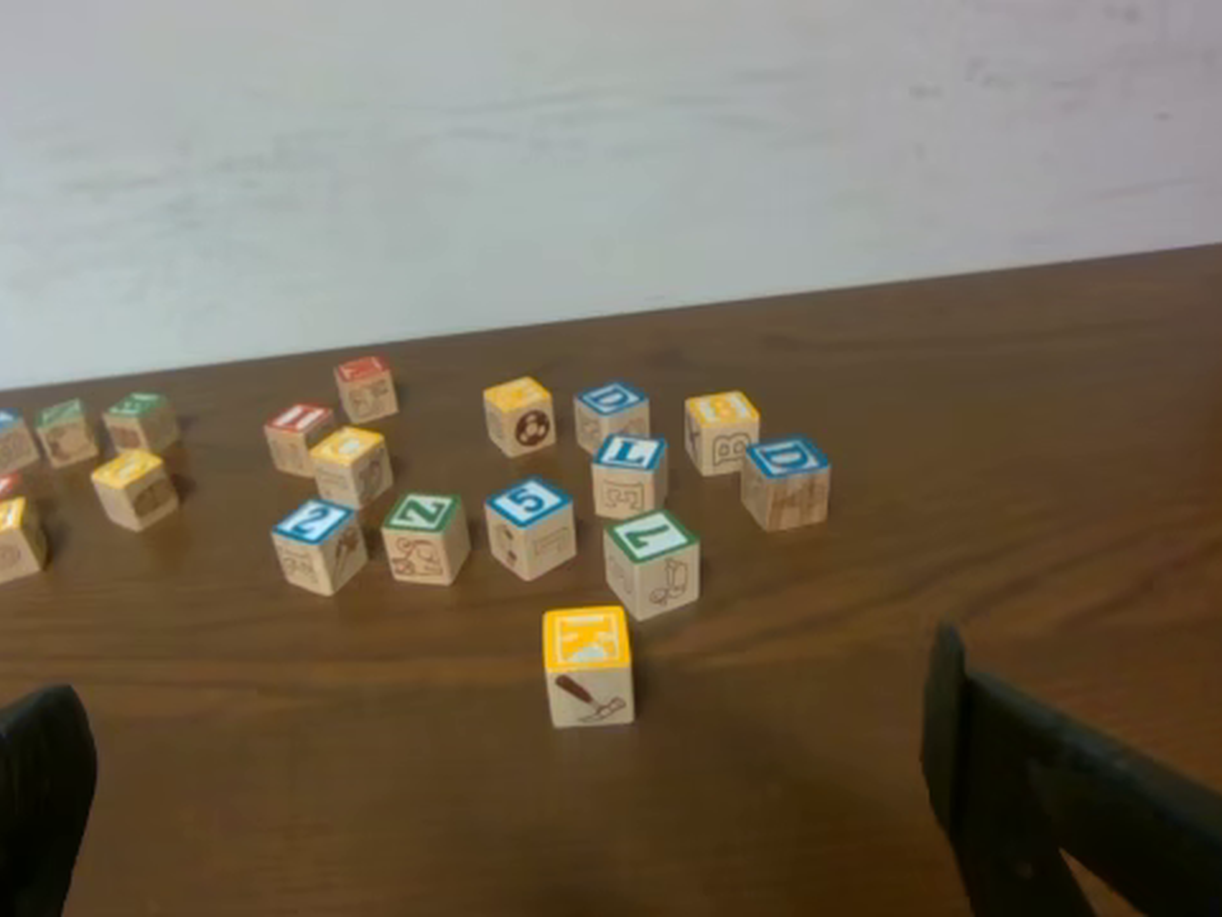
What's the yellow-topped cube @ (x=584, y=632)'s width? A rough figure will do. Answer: Roughly 3 centimeters
